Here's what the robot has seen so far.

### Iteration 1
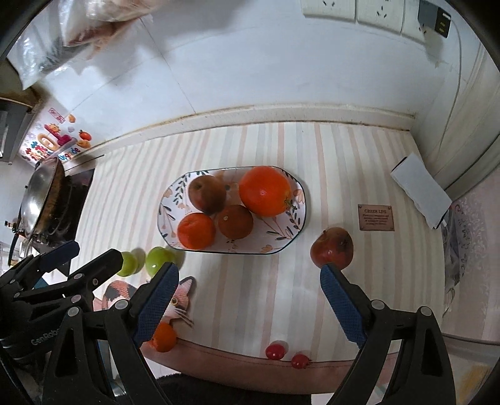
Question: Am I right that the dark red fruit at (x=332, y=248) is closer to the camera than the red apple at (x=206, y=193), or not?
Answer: Yes


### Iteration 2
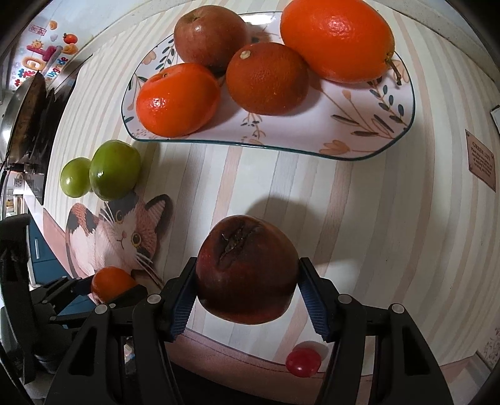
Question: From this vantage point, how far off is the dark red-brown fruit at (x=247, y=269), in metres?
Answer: Around 0.086 metres.

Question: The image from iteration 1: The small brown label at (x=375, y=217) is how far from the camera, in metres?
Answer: That's 0.295 metres.


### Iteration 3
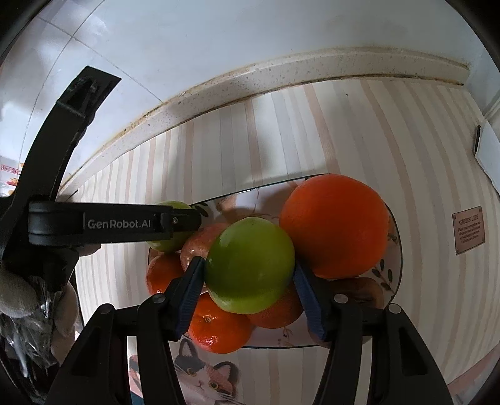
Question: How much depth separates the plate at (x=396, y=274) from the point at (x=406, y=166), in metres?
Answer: About 0.031 metres further away.

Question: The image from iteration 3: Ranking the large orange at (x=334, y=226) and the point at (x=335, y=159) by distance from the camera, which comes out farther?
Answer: That would be the point at (x=335, y=159).

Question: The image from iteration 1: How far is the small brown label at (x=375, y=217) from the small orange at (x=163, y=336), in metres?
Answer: Roughly 0.430 metres.

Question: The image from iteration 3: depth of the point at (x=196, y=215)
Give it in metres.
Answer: Depth: 0.166 metres.

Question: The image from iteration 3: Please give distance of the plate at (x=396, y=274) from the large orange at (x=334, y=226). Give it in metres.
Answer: Approximately 0.095 metres.

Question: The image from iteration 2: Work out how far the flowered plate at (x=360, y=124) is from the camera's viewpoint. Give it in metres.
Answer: Close to 0.114 metres.

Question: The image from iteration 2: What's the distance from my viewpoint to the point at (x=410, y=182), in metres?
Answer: It's 0.113 metres away.

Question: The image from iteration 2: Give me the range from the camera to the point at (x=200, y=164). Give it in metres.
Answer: Close to 0.159 metres.

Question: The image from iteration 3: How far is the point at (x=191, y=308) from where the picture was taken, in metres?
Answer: About 0.082 metres.

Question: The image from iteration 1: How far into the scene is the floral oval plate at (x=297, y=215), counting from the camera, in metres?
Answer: Depth: 0.309 metres.

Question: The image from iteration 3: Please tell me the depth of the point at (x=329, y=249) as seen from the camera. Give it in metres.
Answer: Approximately 0.108 metres.

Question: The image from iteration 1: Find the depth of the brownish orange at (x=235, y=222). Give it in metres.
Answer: It's 0.288 metres away.

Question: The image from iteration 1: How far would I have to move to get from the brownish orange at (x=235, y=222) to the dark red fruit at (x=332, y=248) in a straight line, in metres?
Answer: Close to 0.145 metres.

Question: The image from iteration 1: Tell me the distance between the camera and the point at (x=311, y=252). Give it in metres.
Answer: About 0.276 metres from the camera.

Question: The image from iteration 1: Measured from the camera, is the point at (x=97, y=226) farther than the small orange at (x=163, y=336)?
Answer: Yes

